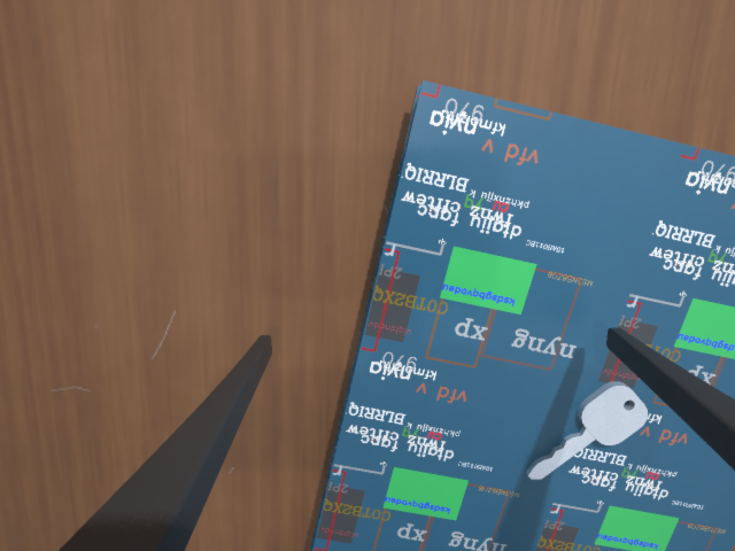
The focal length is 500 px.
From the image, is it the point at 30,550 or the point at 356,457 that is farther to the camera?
the point at 30,550

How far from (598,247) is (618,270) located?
0.011 m

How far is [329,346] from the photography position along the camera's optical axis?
0.183 m

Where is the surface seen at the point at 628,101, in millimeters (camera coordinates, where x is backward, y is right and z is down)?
(-164, 86, -57)

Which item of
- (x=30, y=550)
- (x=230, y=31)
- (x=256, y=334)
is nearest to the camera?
(x=230, y=31)

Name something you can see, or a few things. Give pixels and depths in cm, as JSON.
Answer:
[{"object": "book", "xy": [527, 335], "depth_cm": 17.1}, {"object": "key", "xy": [597, 425], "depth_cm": 17.7}]

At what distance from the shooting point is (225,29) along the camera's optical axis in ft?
0.509

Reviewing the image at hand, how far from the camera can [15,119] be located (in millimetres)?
160

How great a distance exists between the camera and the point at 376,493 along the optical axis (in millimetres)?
185

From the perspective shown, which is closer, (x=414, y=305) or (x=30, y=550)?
(x=414, y=305)

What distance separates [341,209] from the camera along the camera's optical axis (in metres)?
0.170

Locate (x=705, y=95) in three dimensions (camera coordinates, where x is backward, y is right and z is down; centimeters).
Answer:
(-16.4, 11.2, -5.9)

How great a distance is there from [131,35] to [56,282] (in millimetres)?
88

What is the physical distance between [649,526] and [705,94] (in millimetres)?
159

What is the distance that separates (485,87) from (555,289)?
71mm

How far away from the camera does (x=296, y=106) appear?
0.529ft

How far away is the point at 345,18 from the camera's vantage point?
0.509 feet

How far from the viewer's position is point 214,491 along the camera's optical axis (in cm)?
19.7
